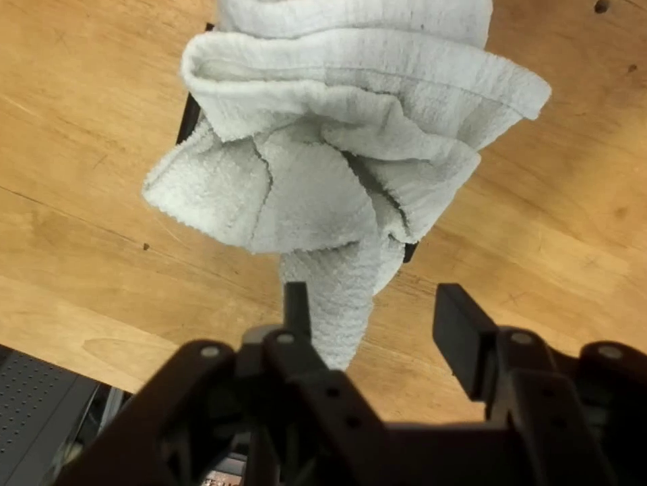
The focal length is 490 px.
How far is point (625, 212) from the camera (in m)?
0.383
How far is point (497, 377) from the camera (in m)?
0.120
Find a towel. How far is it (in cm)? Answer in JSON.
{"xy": [316, 148], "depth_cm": 24.3}
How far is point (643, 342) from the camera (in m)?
0.425
